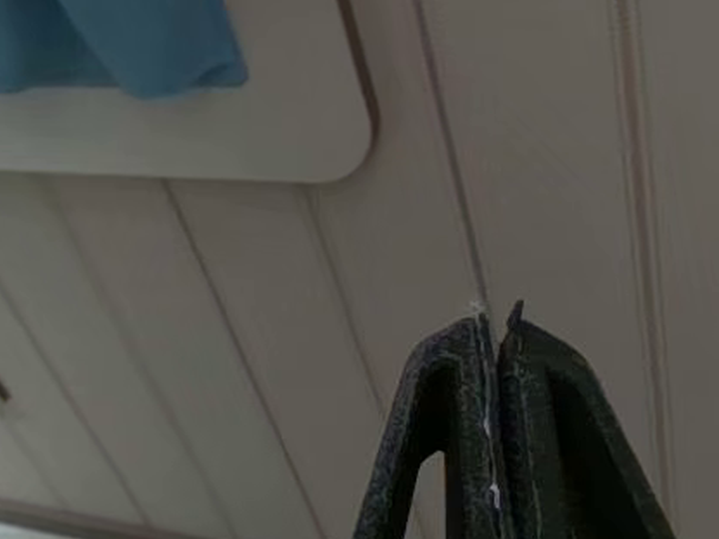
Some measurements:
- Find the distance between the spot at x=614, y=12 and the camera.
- Somewhere near 0.585 m.
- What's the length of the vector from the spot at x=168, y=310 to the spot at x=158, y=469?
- I get 0.268 m.
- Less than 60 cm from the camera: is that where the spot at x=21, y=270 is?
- nope
